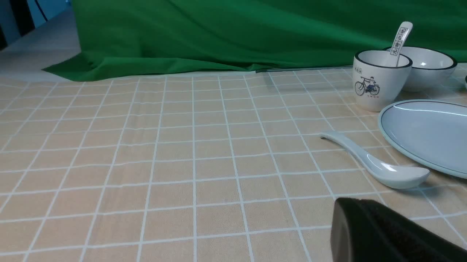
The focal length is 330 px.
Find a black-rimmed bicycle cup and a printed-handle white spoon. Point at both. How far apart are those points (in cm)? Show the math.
Black-rimmed bicycle cup: at (379, 85), depth ~ 45.4 cm
Printed-handle white spoon: at (401, 36), depth ~ 47.7 cm
Offset in the image plane ~ 8.6 cm
Depth offset = 47.7 - 45.4 = 2.3 cm
Total distance = sqrt(offset in the image plane**2 + depth offset**2) = sqrt(8.6**2 + 2.3**2) = 8.9 cm
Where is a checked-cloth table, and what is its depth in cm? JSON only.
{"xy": [145, 163], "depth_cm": 38.5}
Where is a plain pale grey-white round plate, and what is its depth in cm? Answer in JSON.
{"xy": [427, 134], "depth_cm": 42.8}
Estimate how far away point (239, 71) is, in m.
0.626
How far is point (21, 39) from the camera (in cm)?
80.7
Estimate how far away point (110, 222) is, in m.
0.309
